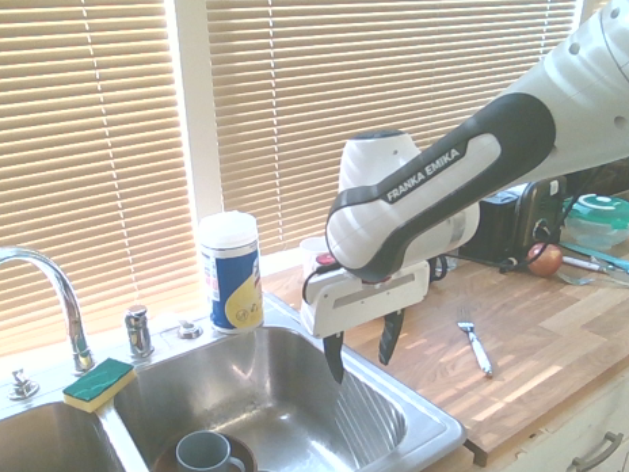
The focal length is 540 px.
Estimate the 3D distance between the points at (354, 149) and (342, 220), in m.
0.13
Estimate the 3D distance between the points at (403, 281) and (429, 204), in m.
0.29
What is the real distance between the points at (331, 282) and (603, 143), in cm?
34.9
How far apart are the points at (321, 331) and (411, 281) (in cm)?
15.5
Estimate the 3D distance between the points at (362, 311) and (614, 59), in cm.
42.2
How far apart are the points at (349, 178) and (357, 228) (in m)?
0.13
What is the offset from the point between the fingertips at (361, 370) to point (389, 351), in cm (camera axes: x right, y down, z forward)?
4.2, -2.8, -0.1
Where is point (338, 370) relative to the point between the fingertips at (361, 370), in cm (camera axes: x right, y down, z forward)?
-4.0, -0.9, -4.1
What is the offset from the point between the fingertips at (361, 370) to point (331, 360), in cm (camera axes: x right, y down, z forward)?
-4.9, -2.3, -3.5
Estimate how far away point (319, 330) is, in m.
0.70
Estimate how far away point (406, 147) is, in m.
0.62
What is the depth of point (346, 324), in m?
0.72
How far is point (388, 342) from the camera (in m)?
0.79
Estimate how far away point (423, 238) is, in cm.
54.8
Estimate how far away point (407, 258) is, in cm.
54.7
